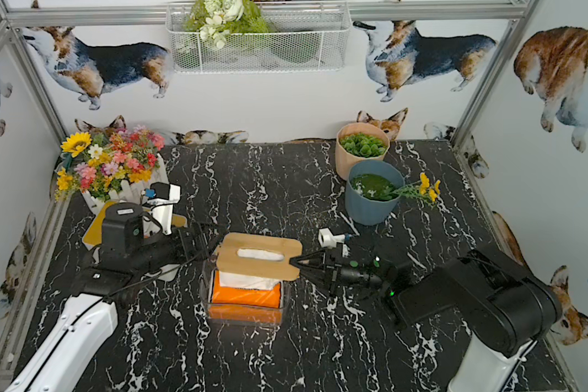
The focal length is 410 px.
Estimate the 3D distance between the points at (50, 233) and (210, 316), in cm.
49.7
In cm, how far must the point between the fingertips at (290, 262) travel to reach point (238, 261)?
10.6
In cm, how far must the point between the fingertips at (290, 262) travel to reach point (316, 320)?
16.1
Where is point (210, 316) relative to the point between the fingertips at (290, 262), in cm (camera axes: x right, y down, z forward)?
-16.8, 12.6, 4.7
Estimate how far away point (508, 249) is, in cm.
106.3
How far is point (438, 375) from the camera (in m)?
0.831
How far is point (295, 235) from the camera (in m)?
1.037
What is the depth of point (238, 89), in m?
1.130
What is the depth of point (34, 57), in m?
1.033
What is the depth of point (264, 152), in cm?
122.8
